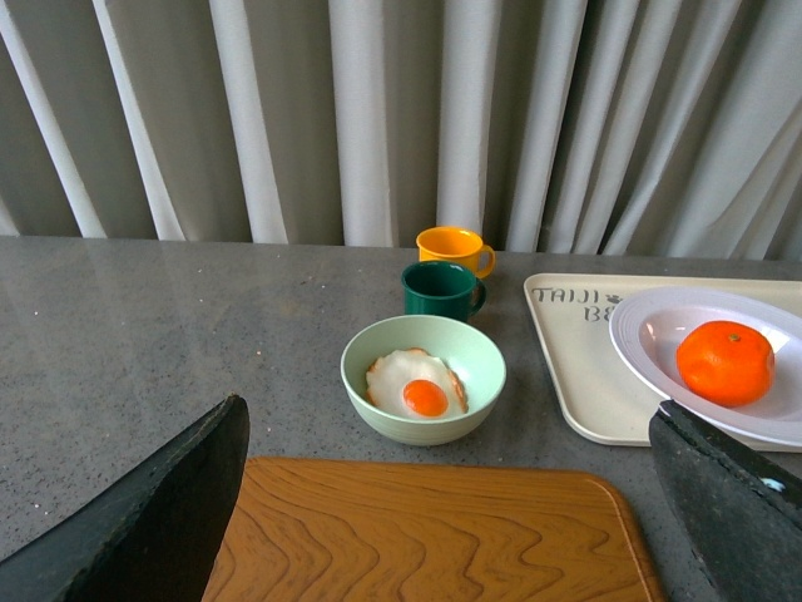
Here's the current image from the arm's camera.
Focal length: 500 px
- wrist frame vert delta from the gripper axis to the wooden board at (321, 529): 21 cm down.
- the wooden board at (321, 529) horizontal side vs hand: Left.
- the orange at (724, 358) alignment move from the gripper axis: 26 cm to the right, 17 cm down.
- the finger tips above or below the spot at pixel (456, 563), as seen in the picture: Above.
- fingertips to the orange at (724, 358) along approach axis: 25 cm.
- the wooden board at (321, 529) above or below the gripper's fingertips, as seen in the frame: Below.
